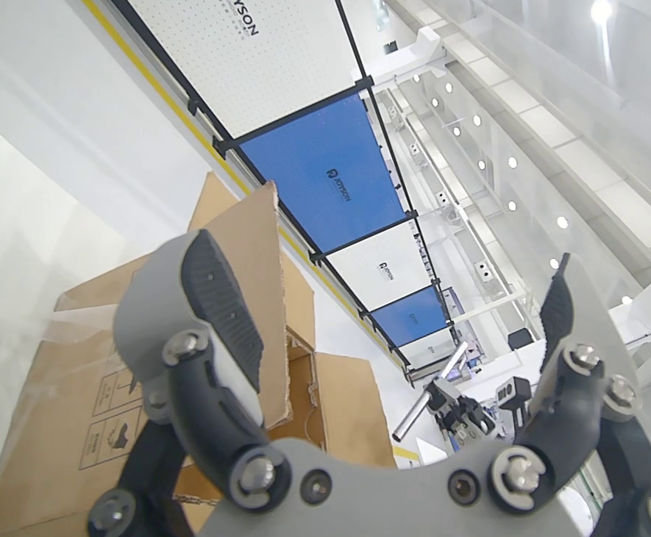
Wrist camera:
**What distance is point (x=109, y=282) from the camera at in cm? A rough figure will do. Format: JSON**
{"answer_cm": 40}

**How far away from the viewer does point (x=32, y=262) sit in cm? A rough figure will do. Format: JSON**
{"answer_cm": 42}

**Determine the distance from point (x=67, y=258) to point (x=627, y=208). Report lengths in cm. A rough figure will do. Format: JSON**
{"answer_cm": 988}

**which one closer to camera, point (x=435, y=103) or point (x=67, y=258)? Format: JSON**
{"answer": "point (x=67, y=258)"}

**distance camera point (x=470, y=269)
Report lengths in cm. A rough figure will do. Format: JSON**
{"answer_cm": 947}

**What distance separates point (x=627, y=208) from the camera in cm? A rough figure will do. Format: JSON**
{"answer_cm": 697}

**Can you tell how far point (x=396, y=502) is from the camera in cm? A rough figure will do. Format: JSON**
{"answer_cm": 7}

